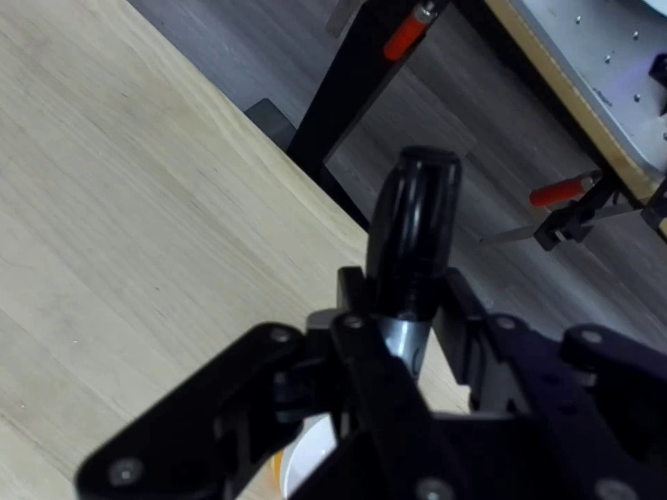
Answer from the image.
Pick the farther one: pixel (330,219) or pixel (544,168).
pixel (544,168)

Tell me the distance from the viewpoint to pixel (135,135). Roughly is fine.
approx. 324 mm

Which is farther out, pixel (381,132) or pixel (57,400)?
pixel (381,132)

